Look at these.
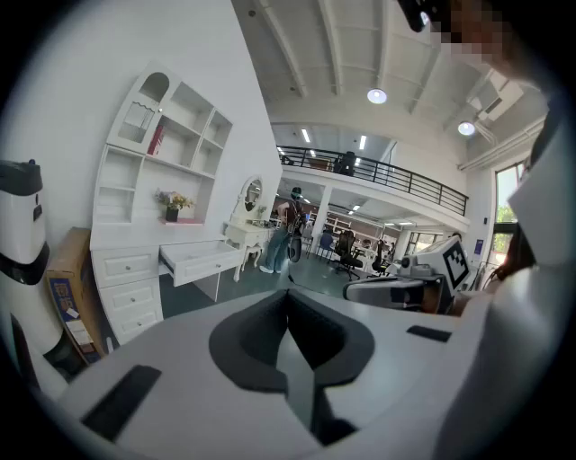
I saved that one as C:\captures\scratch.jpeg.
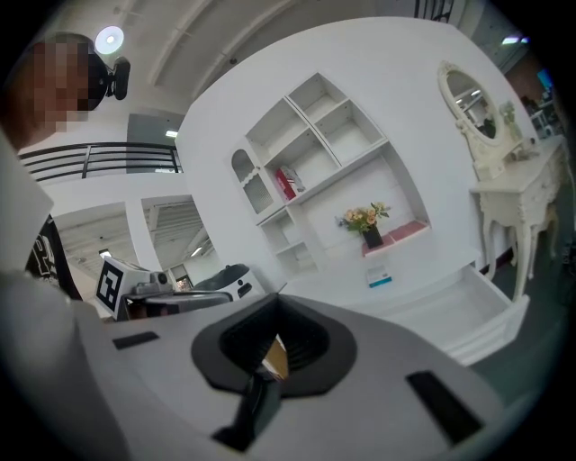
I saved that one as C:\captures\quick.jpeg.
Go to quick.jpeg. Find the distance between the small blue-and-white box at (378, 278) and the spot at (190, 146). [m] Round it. 2.6
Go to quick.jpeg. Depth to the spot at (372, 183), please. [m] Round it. 0.8
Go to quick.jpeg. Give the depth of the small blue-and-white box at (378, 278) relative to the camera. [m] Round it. 0.5
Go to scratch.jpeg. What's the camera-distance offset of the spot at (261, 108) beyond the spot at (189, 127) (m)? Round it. 0.9
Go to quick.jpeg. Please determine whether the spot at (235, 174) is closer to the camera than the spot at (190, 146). yes
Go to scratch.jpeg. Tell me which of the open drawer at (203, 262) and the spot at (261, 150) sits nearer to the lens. open drawer at (203, 262)
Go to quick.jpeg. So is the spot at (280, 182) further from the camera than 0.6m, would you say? yes
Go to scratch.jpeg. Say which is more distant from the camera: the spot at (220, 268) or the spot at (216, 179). spot at (216, 179)
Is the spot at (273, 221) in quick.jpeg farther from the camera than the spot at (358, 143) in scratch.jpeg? no
